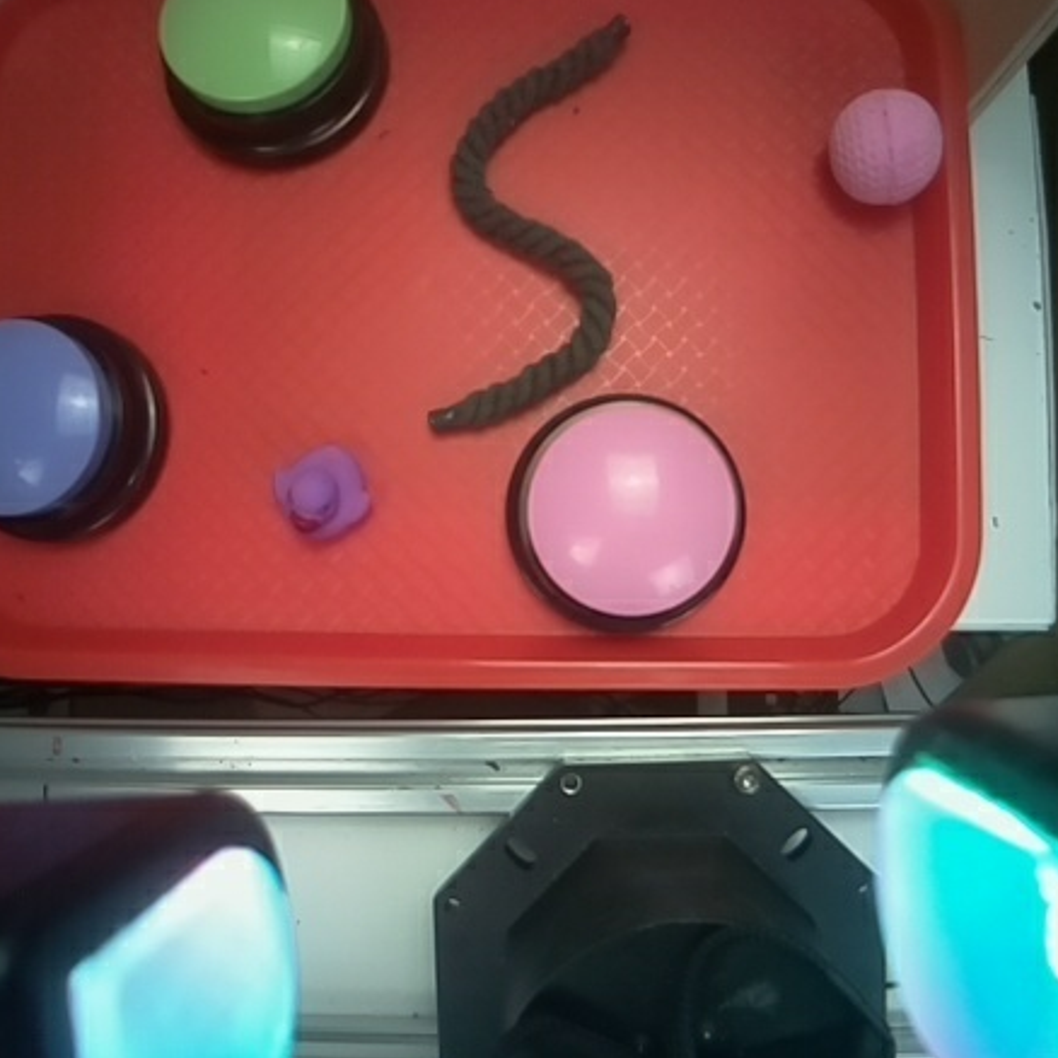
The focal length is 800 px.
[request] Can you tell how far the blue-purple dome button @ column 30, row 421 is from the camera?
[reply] Approximately 26.6 centimetres
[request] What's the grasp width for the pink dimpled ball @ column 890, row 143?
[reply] Approximately 4.0 centimetres
